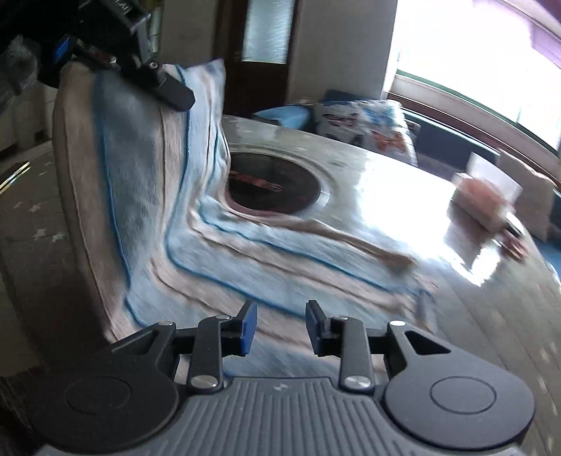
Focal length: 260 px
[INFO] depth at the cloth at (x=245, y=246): 262 mm
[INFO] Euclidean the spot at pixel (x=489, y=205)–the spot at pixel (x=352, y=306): 385 mm
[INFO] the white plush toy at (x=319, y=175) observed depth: Can't see any white plush toy
